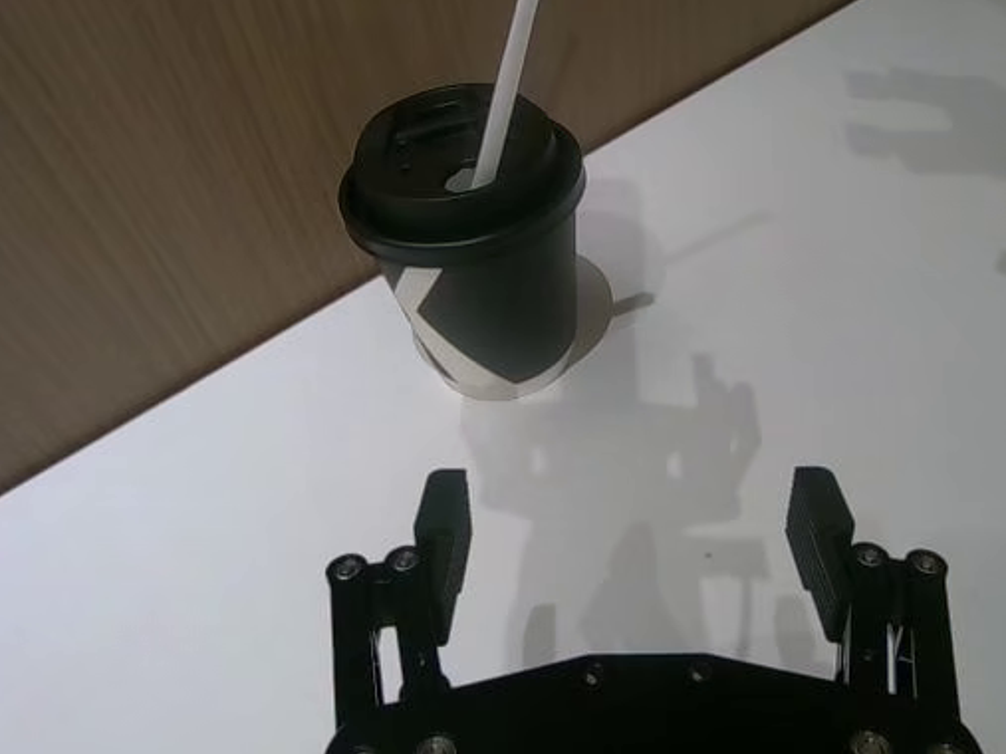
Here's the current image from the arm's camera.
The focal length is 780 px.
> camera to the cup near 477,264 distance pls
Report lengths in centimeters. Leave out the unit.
26.4
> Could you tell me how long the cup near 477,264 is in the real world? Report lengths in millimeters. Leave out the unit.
120
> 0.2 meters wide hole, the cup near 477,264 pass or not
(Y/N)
Y
